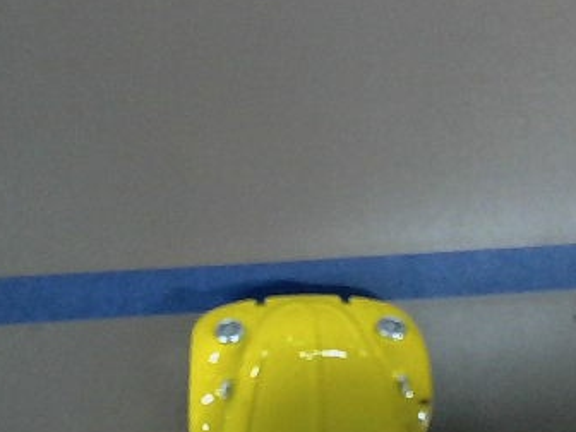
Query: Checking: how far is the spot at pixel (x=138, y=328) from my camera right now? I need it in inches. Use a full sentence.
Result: Looking through the camera, the spot at pixel (x=138, y=328) is about 6.7 inches away.
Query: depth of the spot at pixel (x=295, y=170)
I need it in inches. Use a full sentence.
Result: The camera is separated from the spot at pixel (x=295, y=170) by 6.7 inches.
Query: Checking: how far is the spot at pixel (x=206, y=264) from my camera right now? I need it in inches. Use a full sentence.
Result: The camera is separated from the spot at pixel (x=206, y=264) by 6.7 inches.
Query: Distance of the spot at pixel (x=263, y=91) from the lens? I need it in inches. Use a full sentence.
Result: In this image, the depth of the spot at pixel (x=263, y=91) is roughly 6.6 inches.
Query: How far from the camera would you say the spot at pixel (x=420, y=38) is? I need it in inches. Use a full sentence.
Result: From the viewpoint of this photo, the spot at pixel (x=420, y=38) is 6.8 inches away.
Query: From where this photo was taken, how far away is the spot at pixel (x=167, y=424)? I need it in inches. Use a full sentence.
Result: The spot at pixel (x=167, y=424) has a depth from the camera of 6.8 inches.
